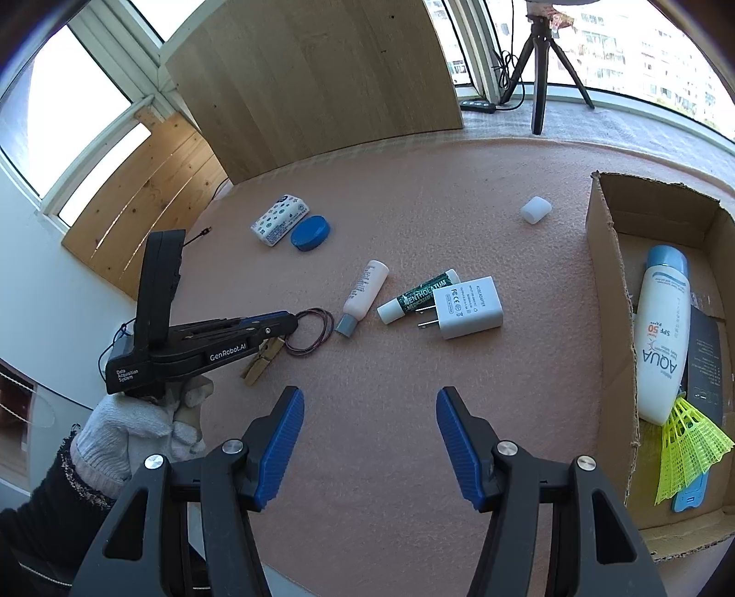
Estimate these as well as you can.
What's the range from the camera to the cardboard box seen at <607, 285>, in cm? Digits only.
14.2
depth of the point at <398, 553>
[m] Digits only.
0.143
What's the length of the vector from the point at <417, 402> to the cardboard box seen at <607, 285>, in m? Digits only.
0.161
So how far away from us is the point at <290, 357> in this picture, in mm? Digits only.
260
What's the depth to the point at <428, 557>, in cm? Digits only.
13.5
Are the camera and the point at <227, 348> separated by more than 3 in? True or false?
True
